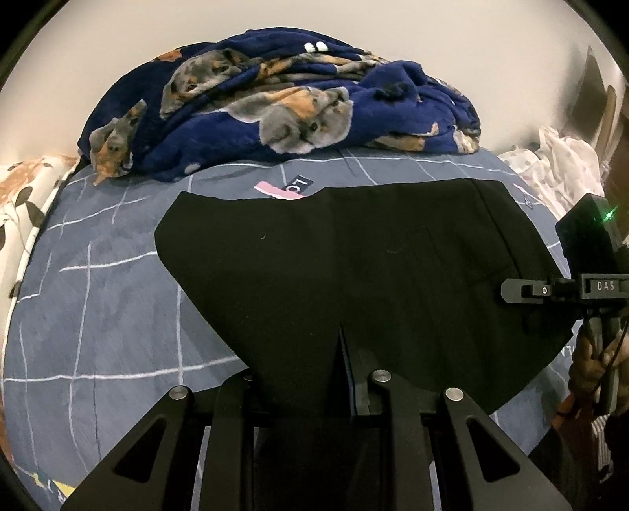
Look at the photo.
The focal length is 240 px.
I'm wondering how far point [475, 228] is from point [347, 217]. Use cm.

10.1 centimetres.

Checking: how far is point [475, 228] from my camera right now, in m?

0.156 metres.

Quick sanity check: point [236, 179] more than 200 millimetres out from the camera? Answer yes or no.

Yes.

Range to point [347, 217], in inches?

6.9 inches.

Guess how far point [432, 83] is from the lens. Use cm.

39.1 centimetres.

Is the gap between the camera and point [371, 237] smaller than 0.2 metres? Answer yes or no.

Yes.

